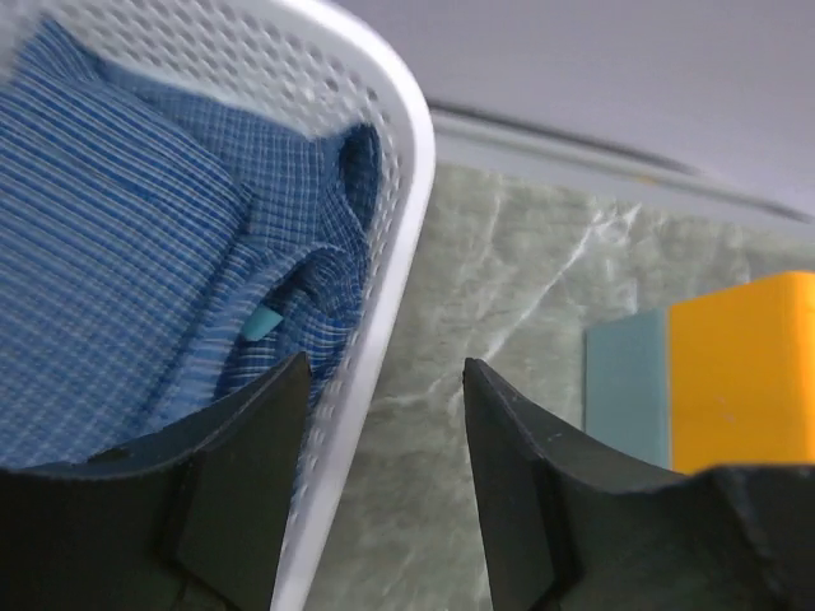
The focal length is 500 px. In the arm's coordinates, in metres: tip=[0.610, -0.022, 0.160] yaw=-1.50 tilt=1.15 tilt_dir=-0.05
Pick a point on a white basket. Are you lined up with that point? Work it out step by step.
White basket: at (298, 63)
Going straight down, the gripper lands at: (358, 385)
Gap right in the image ≈ -0.034 m
Gap up in the image ≈ 0.165 m
Image right, in the arm's axes = (cos(yaw), sin(yaw)) = (cos(-1.50), sin(-1.50)) = (0.071, -0.997)
Image up, in the arm's axes = (-sin(yaw), cos(yaw)) = (0.997, 0.071)
Move = gap right × image right + gap up × image up = -0.034 × (0.071, -0.997) + 0.165 × (0.997, 0.071) = (0.162, 0.046) m
Target = tip + move = (0.610, -0.022) + (0.162, 0.046) = (0.772, 0.024) m
Length of the move = √(0.162² + 0.046²) = 0.168 m
Lined up (within 0.02 m)? 0.168 ≥ 0.02, so no
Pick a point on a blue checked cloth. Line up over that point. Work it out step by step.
Blue checked cloth: at (166, 210)
Going straight down, the gripper lands at: (358, 385)
Gap right in the image ≈ -0.091 m
Gap up in the image ≈ 0.084 m
Image right, in the arm's axes = (cos(yaw), sin(yaw)) = (cos(-1.50), sin(-1.50)) = (0.071, -0.997)
Image up, in the arm's axes = (-sin(yaw), cos(yaw)) = (0.997, 0.071)
Move = gap right × image right + gap up × image up = -0.091 × (0.071, -0.997) + 0.084 × (0.997, 0.071) = (0.077, 0.097) m
Target = tip + move = (0.610, -0.022) + (0.077, 0.097) = (0.687, 0.075) m
Length of the move = √(0.077² + 0.097²) = 0.124 m
Lined up to begin with (within 0.02 m)? 0.124 ≥ 0.02, so no
